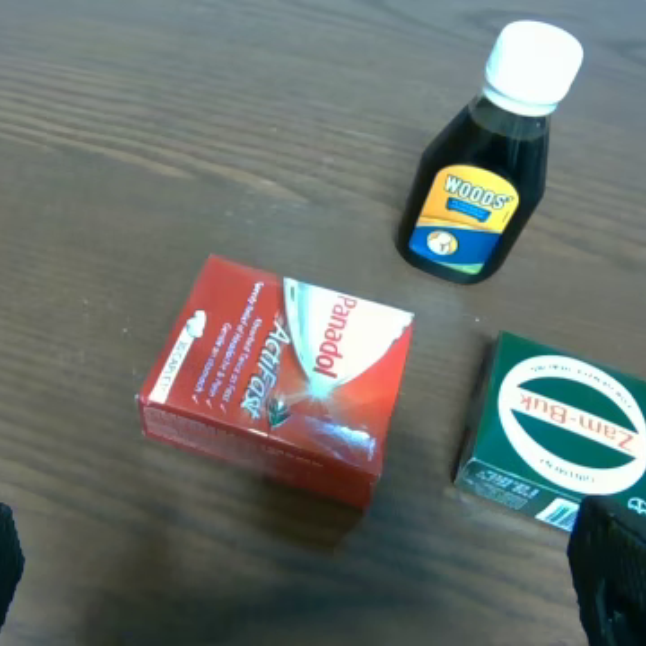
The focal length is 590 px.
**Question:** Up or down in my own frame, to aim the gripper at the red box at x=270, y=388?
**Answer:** Down.

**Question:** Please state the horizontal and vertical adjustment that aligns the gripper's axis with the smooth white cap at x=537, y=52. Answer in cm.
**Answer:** Right: 9.0 cm, then up: 6.8 cm.

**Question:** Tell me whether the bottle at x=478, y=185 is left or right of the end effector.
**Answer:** Right.

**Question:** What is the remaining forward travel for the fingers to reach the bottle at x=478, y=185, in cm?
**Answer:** About 16.8 cm.

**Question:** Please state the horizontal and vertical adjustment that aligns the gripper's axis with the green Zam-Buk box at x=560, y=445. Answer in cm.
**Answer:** Right: 10.0 cm, then down: 5.8 cm.

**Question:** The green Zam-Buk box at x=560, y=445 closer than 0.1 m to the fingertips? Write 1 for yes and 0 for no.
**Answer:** 0

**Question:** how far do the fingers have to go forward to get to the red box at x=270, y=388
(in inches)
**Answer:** About 4.0 in.

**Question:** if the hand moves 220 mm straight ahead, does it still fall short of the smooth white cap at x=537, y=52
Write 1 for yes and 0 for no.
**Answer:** 0

